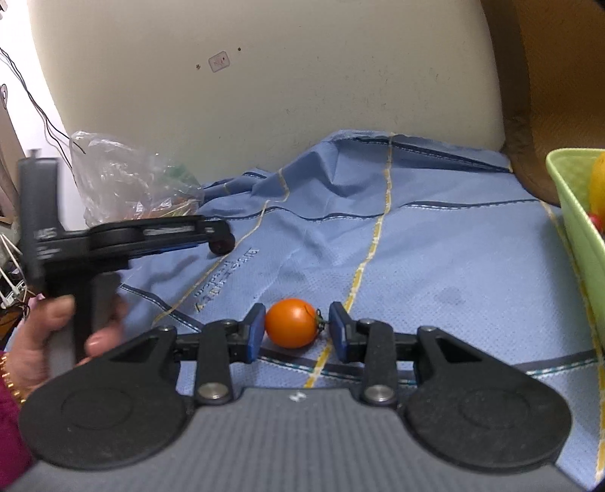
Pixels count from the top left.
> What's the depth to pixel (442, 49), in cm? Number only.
23.1
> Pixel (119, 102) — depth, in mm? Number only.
440
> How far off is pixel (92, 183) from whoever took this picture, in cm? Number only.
37.3
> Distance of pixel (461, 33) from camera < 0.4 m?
yes
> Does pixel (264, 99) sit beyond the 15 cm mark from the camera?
yes
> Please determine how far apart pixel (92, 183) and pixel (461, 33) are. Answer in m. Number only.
0.564
